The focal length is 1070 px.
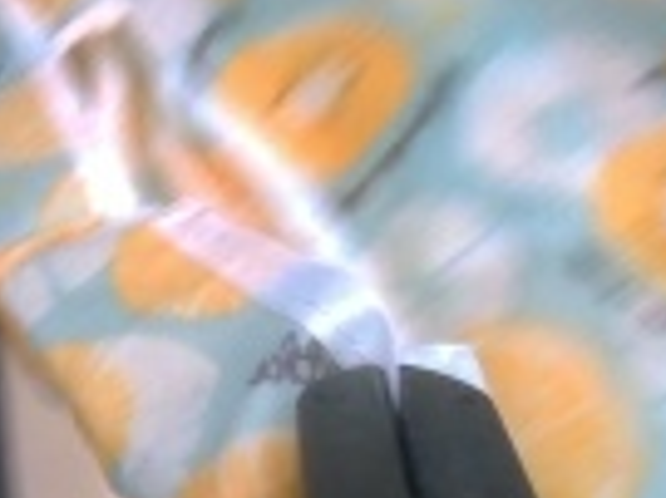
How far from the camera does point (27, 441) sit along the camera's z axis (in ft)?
0.687

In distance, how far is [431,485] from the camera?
0.285 feet

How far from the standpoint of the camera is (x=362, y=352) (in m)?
0.127

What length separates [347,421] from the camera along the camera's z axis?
0.329 feet

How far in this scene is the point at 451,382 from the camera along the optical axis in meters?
0.116
